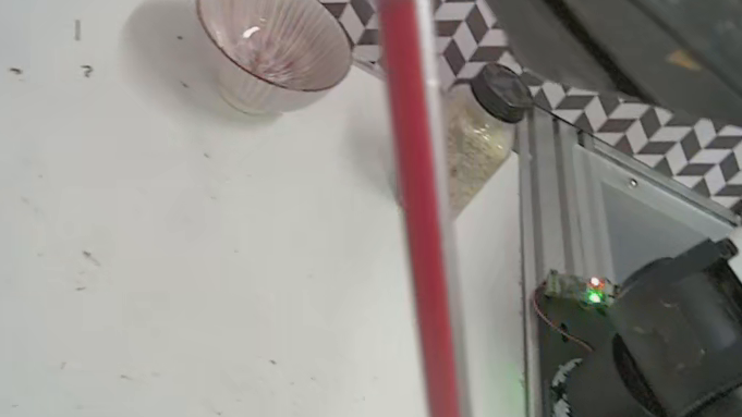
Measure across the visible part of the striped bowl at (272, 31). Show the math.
Physical span ≈ 9.2 cm
Opposite edges: (216, 52), (333, 17)
Span in pixels = √((333 − 216)² + (52 − 17)²) = 122 px
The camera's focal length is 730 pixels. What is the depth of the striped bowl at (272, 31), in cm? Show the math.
Depth = focal length × physical span ÷ span in pixels = 730 × 9.2 ÷ 122 = 55.0 cm
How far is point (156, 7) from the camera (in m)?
0.557
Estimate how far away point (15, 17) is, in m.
0.484
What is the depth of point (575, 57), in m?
0.108
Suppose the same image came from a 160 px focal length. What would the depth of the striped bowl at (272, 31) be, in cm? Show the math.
Depth = focal length × physical span ÷ span in pixels = 160 × 9.2 ÷ 122 = 12.1 cm
